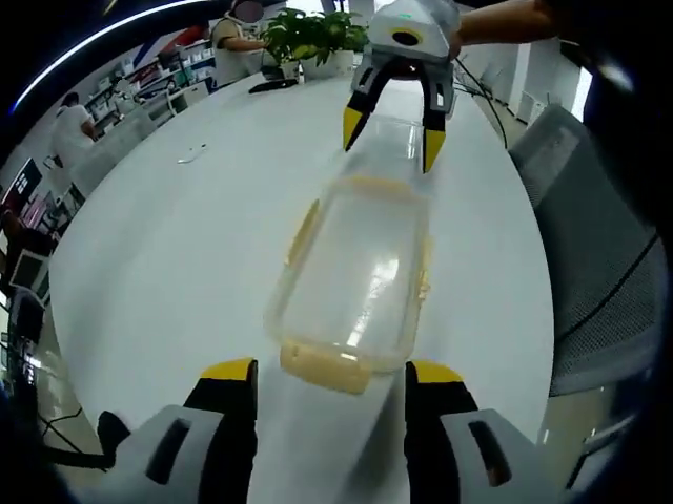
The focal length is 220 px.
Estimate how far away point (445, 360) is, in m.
0.135
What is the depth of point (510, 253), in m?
0.179
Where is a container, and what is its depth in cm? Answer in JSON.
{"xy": [351, 289], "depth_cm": 17.1}
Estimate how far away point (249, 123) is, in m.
0.383
